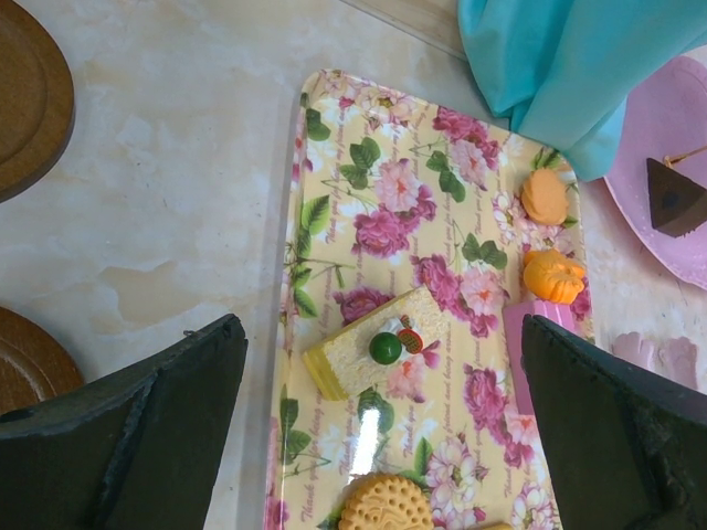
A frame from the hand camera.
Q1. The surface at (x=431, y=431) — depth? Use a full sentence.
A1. The distance from the camera to the surface at (x=431, y=431) is 25.4 cm.

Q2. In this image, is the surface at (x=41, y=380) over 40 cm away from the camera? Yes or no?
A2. no

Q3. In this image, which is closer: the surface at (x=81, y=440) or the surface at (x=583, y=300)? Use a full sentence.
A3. Looking at the surface at (x=81, y=440) and the surface at (x=583, y=300), what sits nearer the lens is the surface at (x=81, y=440).

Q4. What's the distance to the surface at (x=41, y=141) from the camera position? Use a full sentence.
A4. The camera is separated from the surface at (x=41, y=141) by 20.7 cm.

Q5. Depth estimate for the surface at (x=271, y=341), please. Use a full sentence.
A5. The surface at (x=271, y=341) has a depth from the camera of 23.6 cm.

